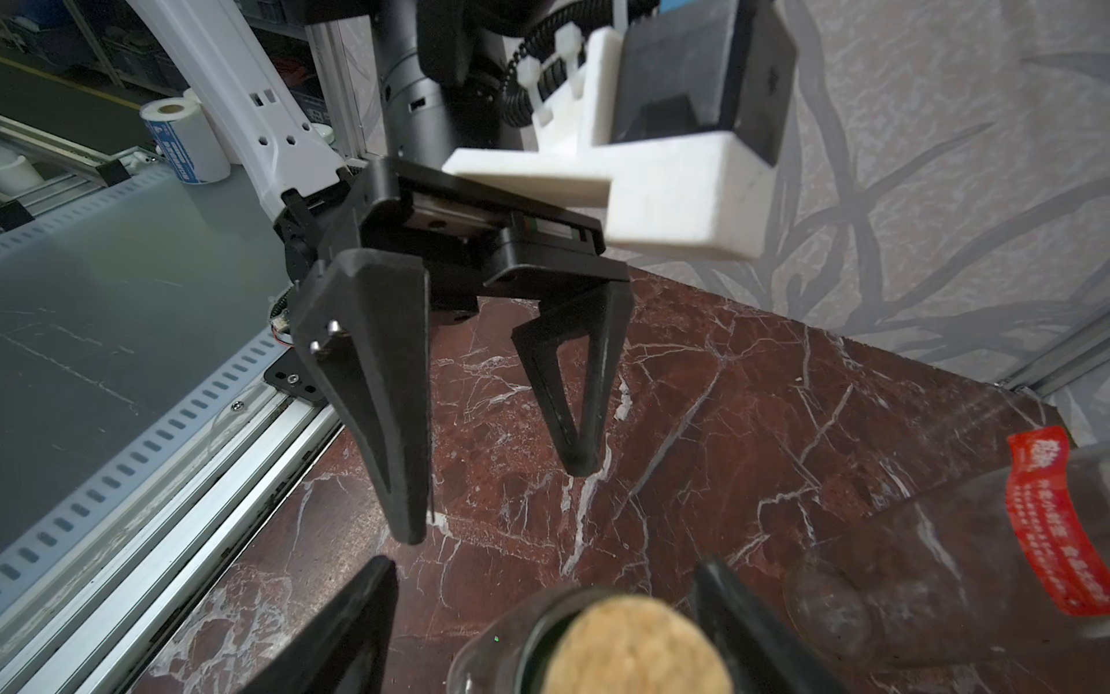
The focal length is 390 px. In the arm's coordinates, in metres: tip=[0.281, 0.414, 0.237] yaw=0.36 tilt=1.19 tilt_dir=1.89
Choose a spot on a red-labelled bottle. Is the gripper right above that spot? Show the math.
Red-labelled bottle: pixel (931, 570)
Spot straight below the gripper: (509, 668)
Error right in the picture ~ 0.213 m
Error up in the picture ~ 0.030 m
Picture right, in the arm's axes = (cos(yaw), sin(yaw)) = (cos(0.36), sin(0.36)) = (0.936, 0.352)
Picture up, in the arm's axes = (-sin(yaw), cos(yaw)) = (-0.352, 0.936)
Move = error right * picture right + error up * picture up = 0.213 * (0.936, 0.352) + 0.030 * (-0.352, 0.936) = (0.189, 0.103) m
New position = tip + move = (0.281, 0.414) + (0.189, 0.103) = (0.470, 0.517) m
Length of the move = sqrt(0.189**2 + 0.103**2) = 0.215 m
Lined up (within 0.02 m)? 0.215 >= 0.02, so no
